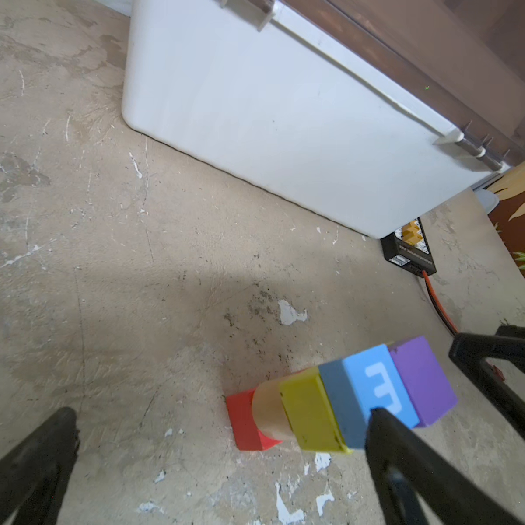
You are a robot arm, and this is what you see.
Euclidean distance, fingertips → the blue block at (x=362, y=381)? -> 5.8 cm
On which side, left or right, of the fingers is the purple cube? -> right
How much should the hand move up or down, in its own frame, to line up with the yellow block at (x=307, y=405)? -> 2.4 cm down
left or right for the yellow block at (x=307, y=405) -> right
